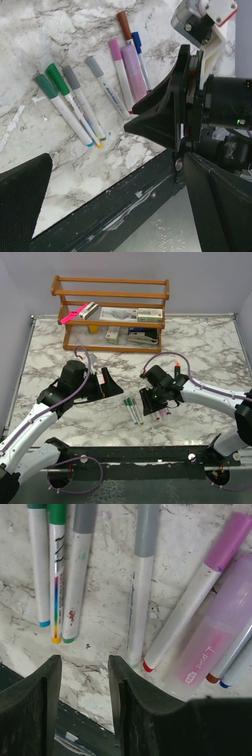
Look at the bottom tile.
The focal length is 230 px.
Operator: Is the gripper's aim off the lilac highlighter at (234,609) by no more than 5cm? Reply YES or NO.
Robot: NO
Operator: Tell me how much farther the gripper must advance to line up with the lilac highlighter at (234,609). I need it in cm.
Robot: 1.3
